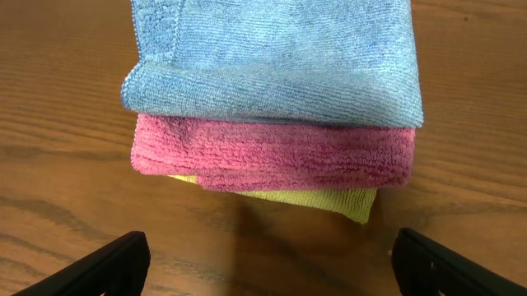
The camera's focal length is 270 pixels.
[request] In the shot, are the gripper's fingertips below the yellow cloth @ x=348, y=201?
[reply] yes
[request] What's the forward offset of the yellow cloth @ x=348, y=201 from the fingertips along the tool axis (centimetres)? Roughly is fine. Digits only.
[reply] 6
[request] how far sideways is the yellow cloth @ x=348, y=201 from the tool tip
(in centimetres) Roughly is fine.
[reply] 5 right
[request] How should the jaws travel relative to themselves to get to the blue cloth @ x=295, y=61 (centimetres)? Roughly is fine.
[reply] 2 right, 5 up, 8 forward
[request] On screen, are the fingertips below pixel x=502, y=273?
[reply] no
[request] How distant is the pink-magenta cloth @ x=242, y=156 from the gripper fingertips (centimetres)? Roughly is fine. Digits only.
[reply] 6
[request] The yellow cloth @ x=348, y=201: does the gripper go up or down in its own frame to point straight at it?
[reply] down
